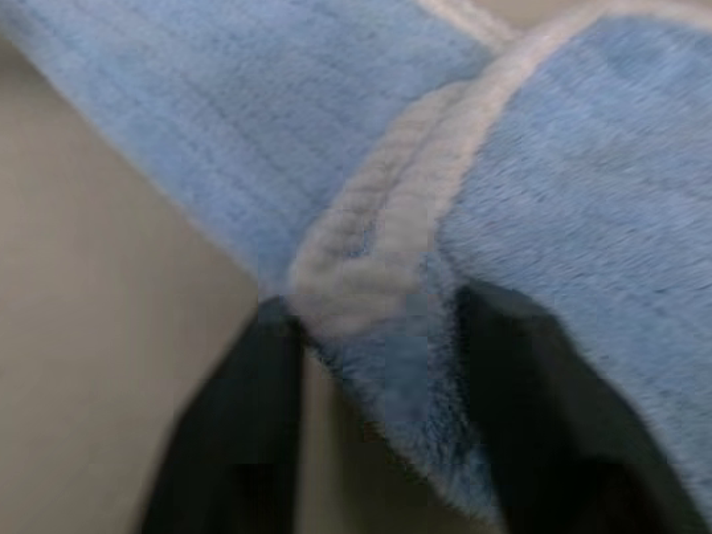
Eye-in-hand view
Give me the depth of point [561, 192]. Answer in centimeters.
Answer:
Point [561, 192] sits about 10.4 centimeters away.
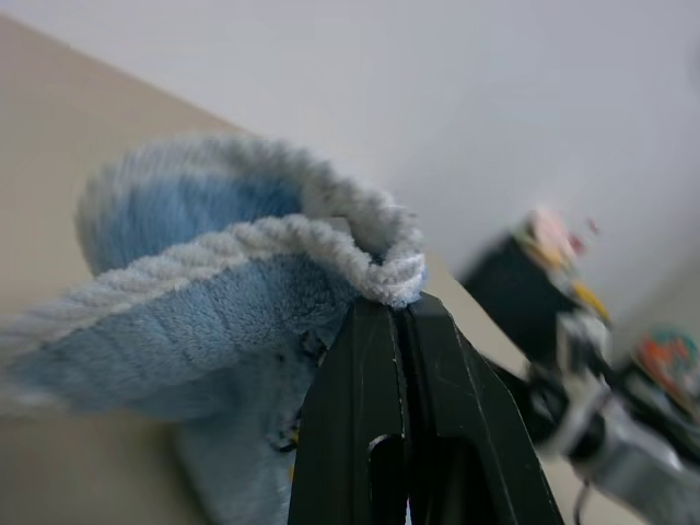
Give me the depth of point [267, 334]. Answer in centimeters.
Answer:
Point [267, 334] sits about 9.5 centimeters away.
